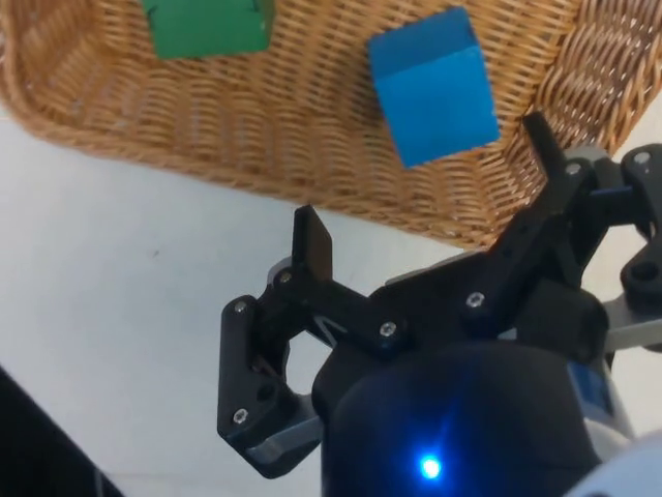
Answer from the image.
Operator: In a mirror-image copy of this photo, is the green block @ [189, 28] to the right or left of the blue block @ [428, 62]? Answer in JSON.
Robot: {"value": "right"}
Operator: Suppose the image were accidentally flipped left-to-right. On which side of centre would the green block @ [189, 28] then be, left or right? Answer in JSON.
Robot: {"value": "right"}
